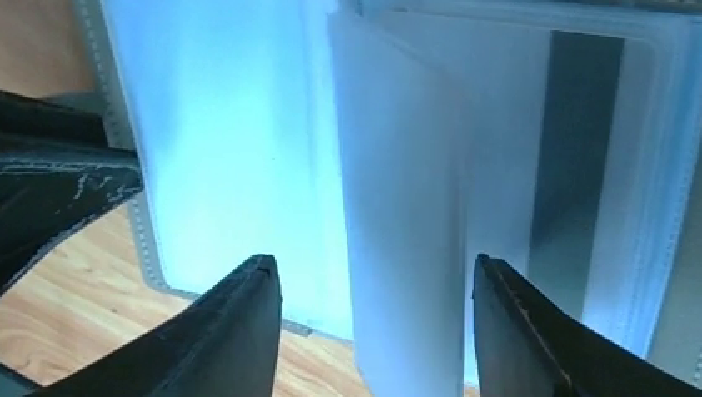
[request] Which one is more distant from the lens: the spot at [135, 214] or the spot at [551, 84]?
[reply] spot at [135, 214]
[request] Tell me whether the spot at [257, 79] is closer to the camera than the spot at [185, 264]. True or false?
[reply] True
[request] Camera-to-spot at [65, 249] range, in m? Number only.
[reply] 0.246
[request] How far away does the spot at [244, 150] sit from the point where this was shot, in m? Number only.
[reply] 0.182
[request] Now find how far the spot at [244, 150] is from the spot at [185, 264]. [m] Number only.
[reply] 0.049
